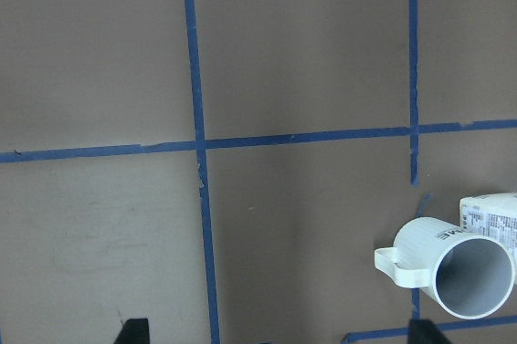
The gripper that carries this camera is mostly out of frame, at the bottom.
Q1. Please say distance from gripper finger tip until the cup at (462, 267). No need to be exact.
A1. The gap is 385 mm.

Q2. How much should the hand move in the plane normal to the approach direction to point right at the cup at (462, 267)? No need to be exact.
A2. It's 228 mm right and 76 mm down in the gripper's frame.

